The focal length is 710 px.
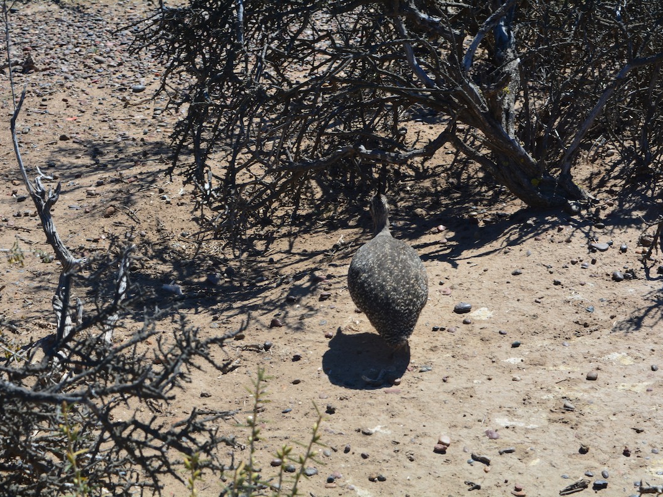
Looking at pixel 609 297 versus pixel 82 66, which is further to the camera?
pixel 82 66

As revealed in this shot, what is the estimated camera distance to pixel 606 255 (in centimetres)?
626

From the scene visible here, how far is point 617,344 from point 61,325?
152 inches

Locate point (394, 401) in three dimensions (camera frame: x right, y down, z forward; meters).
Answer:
(0.43, 1.05, 4.94)

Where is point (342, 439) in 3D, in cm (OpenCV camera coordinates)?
(7, 124, 463)

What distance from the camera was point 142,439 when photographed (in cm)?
494

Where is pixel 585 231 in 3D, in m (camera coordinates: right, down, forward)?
(2.33, -0.16, 6.57)

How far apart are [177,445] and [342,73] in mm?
7242

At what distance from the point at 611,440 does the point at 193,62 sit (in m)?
5.19

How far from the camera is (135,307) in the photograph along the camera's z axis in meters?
6.64

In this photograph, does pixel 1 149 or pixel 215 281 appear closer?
pixel 215 281

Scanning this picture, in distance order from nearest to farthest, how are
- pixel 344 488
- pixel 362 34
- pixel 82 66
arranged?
pixel 344 488 → pixel 362 34 → pixel 82 66

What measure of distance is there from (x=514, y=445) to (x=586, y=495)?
1.82 ft

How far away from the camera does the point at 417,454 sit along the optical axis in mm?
4406

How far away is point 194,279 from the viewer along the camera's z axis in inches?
280

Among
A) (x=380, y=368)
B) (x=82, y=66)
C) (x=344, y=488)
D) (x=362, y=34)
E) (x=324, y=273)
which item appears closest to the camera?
(x=344, y=488)

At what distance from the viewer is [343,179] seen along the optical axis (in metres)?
8.69

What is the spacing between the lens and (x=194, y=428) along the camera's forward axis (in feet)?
10.9

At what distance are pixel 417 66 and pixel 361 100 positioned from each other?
86cm

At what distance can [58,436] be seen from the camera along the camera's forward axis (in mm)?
3801

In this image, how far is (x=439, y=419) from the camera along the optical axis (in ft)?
15.4

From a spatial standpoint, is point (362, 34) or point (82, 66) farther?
point (82, 66)

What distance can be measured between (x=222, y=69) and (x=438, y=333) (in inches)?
131
